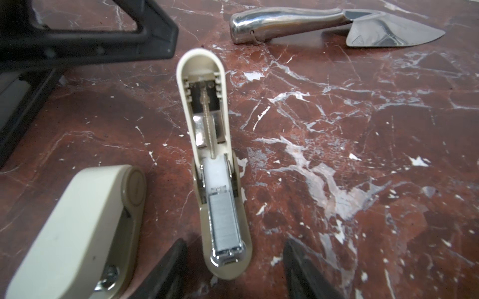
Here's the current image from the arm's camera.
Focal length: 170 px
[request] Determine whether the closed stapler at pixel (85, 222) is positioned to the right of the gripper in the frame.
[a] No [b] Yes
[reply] [a] No
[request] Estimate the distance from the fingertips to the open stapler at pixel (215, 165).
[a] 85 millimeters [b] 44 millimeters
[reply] [b] 44 millimeters
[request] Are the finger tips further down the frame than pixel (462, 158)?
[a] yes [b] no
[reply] [a] yes
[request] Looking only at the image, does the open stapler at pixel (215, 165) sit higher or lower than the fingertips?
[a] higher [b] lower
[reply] [a] higher
